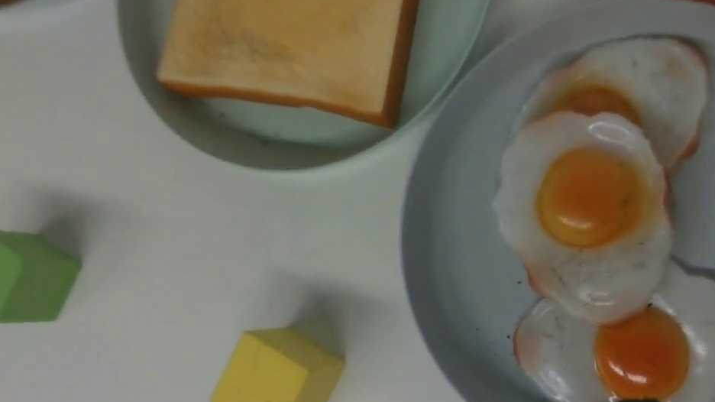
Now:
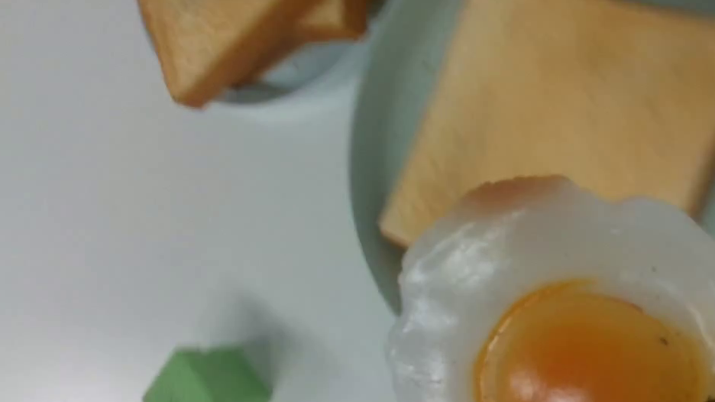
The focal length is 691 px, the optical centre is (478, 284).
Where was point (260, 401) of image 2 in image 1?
[73, 269]
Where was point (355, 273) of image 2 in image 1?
[142, 129]
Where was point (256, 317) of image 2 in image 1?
[53, 199]
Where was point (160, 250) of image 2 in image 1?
out of view
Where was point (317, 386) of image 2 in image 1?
[127, 241]
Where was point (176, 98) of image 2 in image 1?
out of view
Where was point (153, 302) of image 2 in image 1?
out of view
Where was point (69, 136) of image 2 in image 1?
out of view
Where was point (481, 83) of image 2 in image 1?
out of view
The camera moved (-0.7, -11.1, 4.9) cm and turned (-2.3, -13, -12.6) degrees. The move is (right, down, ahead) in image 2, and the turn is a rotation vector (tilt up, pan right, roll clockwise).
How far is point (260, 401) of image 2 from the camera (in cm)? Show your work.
Same point in image 1: (73, 269)
Lens distortion: small
With the camera's turn undone = (73, 269) rotated by (2.3, 13, 12.6) degrees = (274, 180)
Disparity in y = 180 - 401 = -221 px
Pixels from centre = 180 - 284 = -104 px
Depth = (focal length × move down - pixels from centre × move ahead) / disparity = (691 × (-11.1) - (-104) × 4.9) / (-221) = (-7670.1 - (-509.6)) / (-221) = -7160.5 / (-221) = 32.4 cm
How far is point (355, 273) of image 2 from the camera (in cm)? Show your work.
Same point in image 1: (142, 129)
Lens distortion: small
With the camera's turn undone = (142, 129) rotated by (2.3, 13, 12.6) degrees = (357, 63)
Disparity in y = 63 - 273 = -210 px
Pixels from centre = 63 - 284 = -221 px
Depth = (focal length × move down - pixels from centre × move ahead) / disparity = (691 × (-11.1) - (-221) × 4.9) / (-210) = (-7670.1 - (-1082.9)) / (-210) = -6587.2 / (-210) = 31.4 cm
